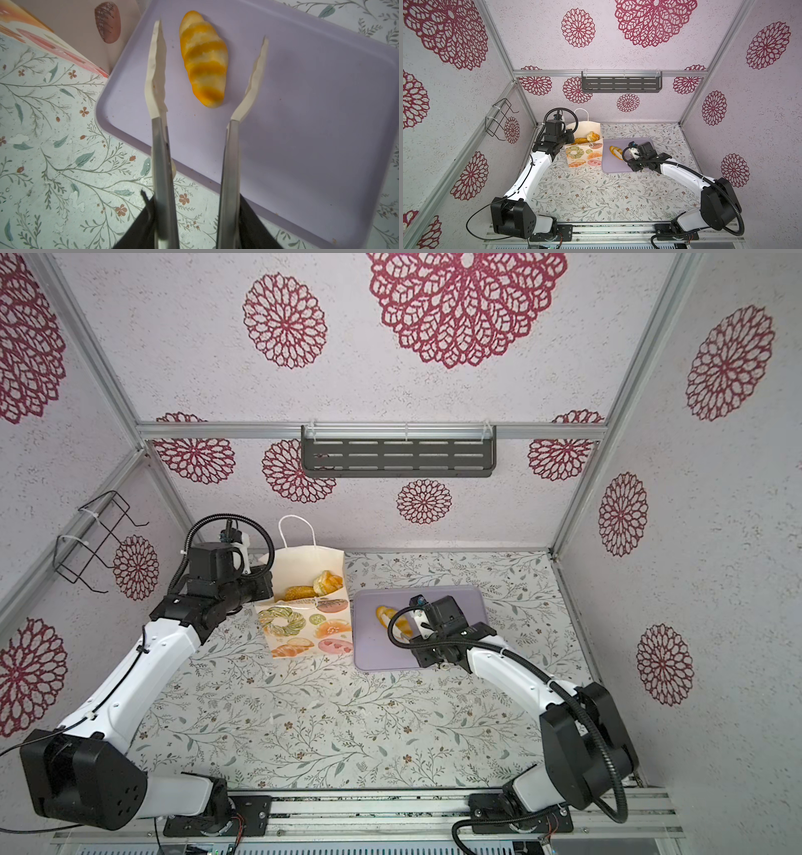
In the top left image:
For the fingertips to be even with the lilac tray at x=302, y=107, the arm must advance 4.8in.
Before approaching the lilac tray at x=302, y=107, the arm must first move 5.9in to the right and 0.6in up.
